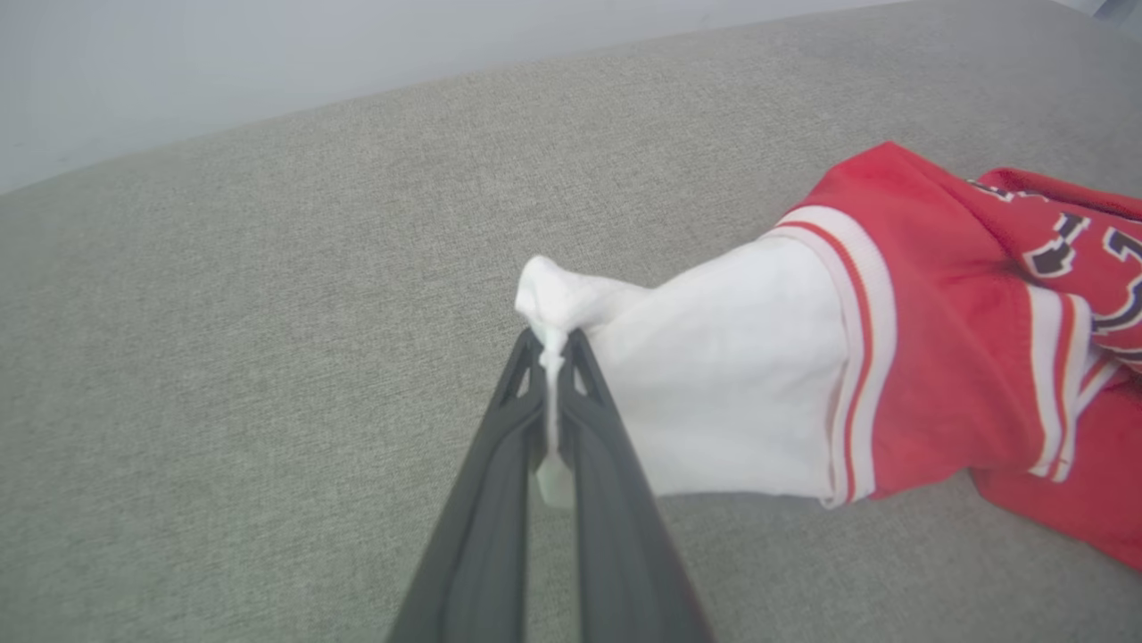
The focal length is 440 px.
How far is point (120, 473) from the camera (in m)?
0.167
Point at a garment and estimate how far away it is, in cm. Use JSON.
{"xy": [949, 333], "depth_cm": 11.8}
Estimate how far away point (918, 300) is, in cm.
11.6
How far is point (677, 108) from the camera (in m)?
0.278
